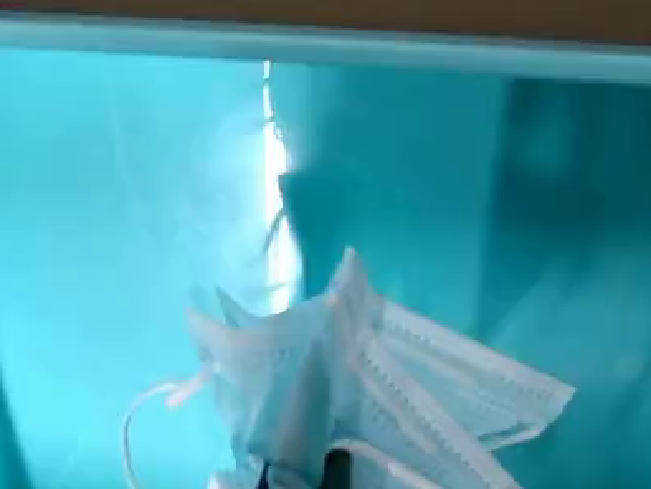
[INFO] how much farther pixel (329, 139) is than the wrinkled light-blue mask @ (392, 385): 5.1 cm
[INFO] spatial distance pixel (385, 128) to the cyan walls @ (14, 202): 13.6 cm
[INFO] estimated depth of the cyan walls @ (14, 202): 23.4 cm
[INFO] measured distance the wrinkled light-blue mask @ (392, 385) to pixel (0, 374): 19.0 cm
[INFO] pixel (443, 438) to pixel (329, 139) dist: 10.1 cm
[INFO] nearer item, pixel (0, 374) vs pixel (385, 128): pixel (385, 128)
